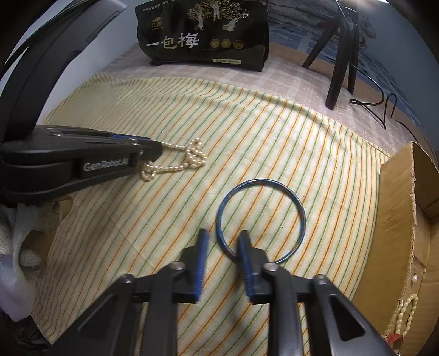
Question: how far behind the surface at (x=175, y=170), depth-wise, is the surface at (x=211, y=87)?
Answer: roughly 4.6 cm

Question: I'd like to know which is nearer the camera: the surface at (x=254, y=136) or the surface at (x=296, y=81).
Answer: the surface at (x=254, y=136)

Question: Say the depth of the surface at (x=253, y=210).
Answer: roughly 12.8 cm

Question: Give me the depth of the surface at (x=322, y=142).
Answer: roughly 15.1 cm

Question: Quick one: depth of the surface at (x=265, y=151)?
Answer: roughly 15.0 cm

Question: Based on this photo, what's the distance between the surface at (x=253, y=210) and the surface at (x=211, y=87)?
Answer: roughly 16.9 cm

